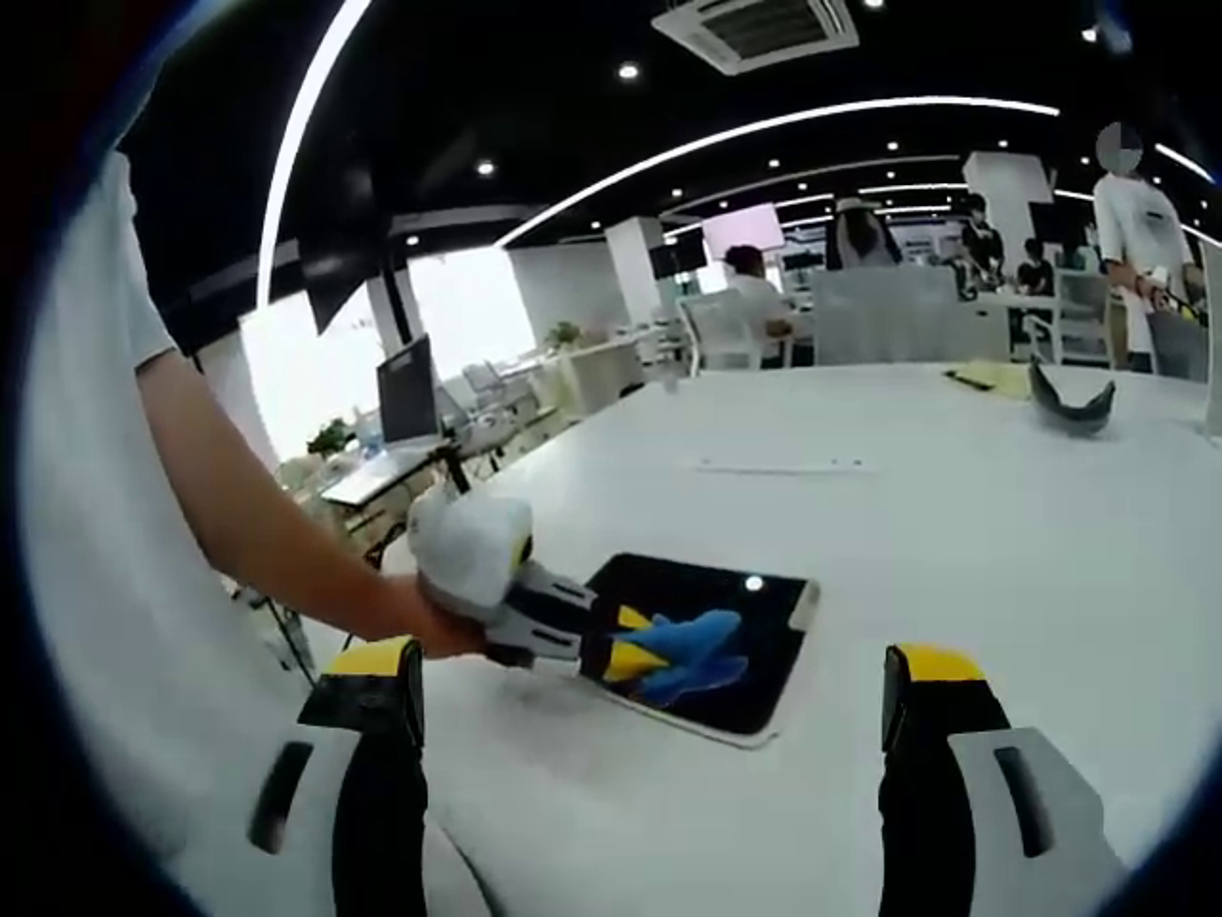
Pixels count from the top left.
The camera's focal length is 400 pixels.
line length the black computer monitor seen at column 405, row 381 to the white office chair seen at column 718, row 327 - 184 centimeters
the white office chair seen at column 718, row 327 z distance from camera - 224 centimeters
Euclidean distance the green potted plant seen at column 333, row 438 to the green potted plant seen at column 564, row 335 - 276 centimeters
